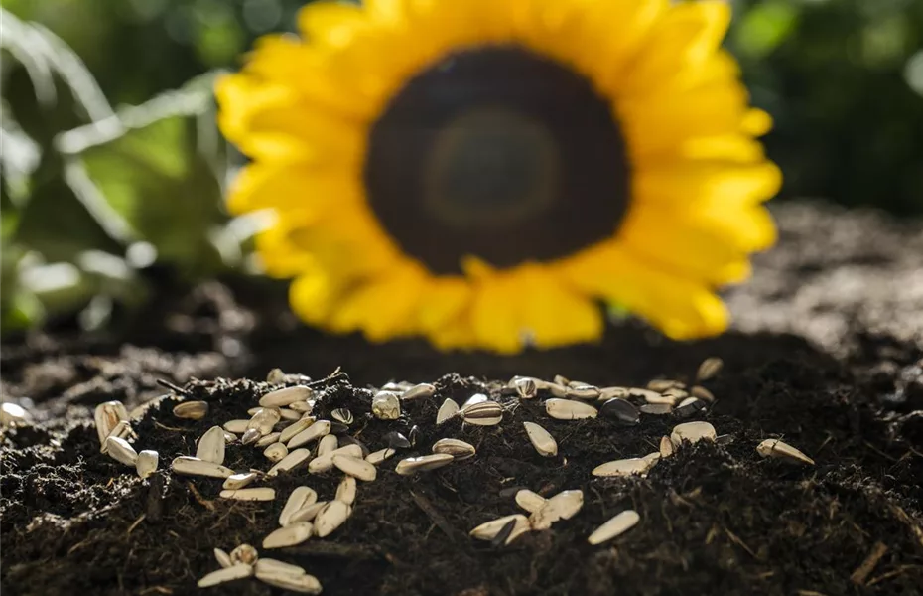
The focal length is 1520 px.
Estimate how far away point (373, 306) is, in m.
0.46
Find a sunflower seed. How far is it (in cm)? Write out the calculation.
Pixel: (623, 467)
Edges: (592, 472), (652, 464)
Size in pixels = sqrt((652 - 592)^2 + (472 - 464)^2) = 61 px
Real size ≈ 1.2 cm
Distance = focal length * real size / size in pixels = 1520 * 1.2 / 61 = 29.9 cm
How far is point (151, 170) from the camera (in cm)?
47.6
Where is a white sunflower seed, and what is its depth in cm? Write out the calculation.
Pixel: (199, 467)
Edges: (170, 463), (233, 473)
Size in pixels = sqrt((233 - 170)^2 + (473 - 463)^2) = 64 px
Real size ≈ 1.3 cm
Distance = focal length * real size / size in pixels = 1520 * 1.3 / 64 = 30.9 cm
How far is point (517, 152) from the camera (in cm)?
47.1
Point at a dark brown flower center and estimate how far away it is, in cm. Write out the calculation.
Pixel: (496, 161)
Edges: (365, 167), (625, 157)
Size in pixels = sqrt((625 - 365)^2 + (167 - 157)^2) = 260 px
Real size ≈ 8.0 cm
Distance = focal length * real size / size in pixels = 1520 * 8.0 / 260 = 46.8 cm
